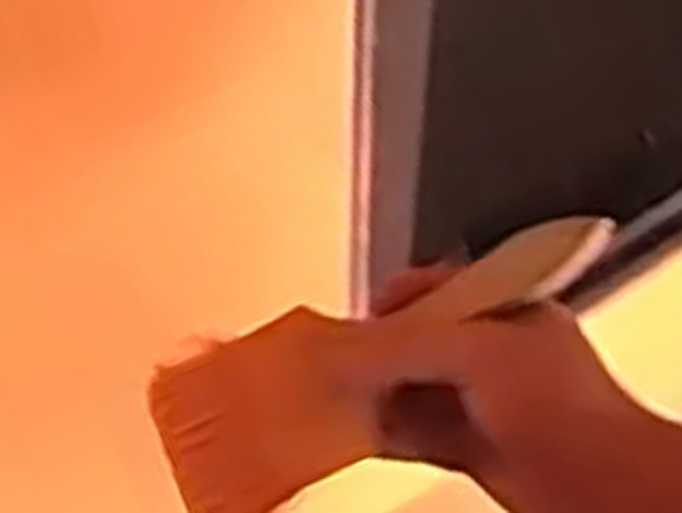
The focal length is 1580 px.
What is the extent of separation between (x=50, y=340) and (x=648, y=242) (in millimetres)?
537

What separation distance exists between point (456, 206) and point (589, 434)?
82.5 centimetres

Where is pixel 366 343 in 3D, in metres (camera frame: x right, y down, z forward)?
(0.010, 0.033, 0.606)

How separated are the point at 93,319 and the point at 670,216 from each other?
1.638ft

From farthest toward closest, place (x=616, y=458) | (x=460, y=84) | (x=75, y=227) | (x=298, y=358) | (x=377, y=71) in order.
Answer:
(x=460, y=84)
(x=75, y=227)
(x=377, y=71)
(x=298, y=358)
(x=616, y=458)

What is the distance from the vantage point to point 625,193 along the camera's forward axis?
140.0 centimetres

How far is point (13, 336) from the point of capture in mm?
1254

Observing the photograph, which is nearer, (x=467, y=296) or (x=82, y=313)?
(x=467, y=296)

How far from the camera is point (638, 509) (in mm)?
552

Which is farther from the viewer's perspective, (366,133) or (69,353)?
(69,353)

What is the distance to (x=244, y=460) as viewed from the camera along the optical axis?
599 mm

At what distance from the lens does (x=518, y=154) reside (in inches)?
54.45

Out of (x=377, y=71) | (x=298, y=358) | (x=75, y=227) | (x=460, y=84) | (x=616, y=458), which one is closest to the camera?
(x=616, y=458)

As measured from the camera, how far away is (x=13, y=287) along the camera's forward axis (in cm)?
123.9

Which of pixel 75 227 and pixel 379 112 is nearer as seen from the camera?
pixel 379 112

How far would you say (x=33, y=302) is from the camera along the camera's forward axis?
49.18 inches

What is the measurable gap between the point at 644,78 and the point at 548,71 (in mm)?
85

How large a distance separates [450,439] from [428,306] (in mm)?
53

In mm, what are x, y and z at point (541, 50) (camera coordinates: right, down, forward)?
(174, -179, 1381)

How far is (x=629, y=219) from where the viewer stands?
1400mm

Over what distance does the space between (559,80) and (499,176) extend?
0.322 feet

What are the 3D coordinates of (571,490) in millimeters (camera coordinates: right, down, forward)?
(81, 83, 561)

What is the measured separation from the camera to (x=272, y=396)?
602mm
